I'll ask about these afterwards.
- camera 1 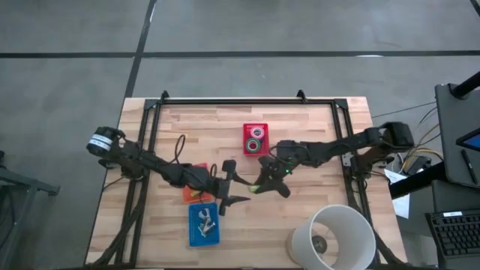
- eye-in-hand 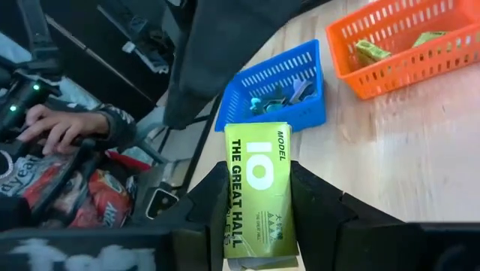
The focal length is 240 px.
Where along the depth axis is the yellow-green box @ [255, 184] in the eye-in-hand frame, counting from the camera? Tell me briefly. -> Depth: 3.7 in.
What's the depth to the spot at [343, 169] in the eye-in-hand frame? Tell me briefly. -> Around 10.2 in.
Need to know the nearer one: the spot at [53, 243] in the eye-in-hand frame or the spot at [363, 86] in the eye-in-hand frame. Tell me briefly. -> Should be the spot at [53, 243] in the eye-in-hand frame.
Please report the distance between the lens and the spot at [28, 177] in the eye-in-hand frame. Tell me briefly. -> Looks like 23.8 in.
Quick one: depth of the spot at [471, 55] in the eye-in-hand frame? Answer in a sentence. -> I'd estimate 9.0 in.
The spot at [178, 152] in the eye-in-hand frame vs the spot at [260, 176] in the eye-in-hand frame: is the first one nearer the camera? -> No
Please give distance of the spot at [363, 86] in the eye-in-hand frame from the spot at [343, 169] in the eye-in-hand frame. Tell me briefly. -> Looks like 3.7 in.
